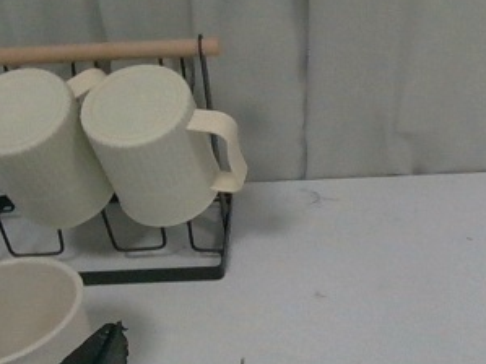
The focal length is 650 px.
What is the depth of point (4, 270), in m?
0.396
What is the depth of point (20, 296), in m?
0.405
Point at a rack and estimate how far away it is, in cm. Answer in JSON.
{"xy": [138, 259], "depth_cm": 53.3}
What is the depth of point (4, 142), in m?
0.412
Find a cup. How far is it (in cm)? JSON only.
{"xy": [145, 129], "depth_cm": 41.8}
